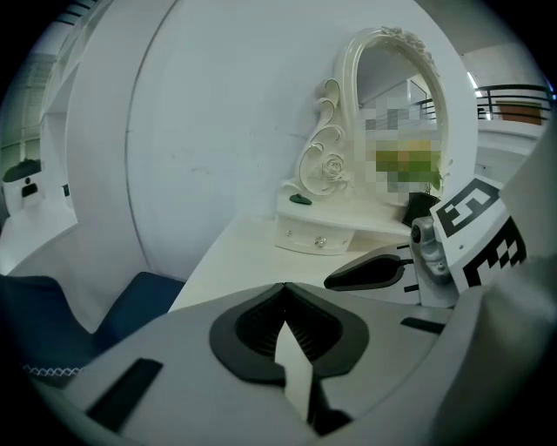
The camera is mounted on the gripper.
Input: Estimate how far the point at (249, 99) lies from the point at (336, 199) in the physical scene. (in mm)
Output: 372 millimetres
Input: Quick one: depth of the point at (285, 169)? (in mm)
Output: 360 millimetres
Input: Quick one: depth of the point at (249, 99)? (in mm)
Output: 281 millimetres
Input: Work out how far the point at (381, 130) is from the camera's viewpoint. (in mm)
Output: 265 millimetres
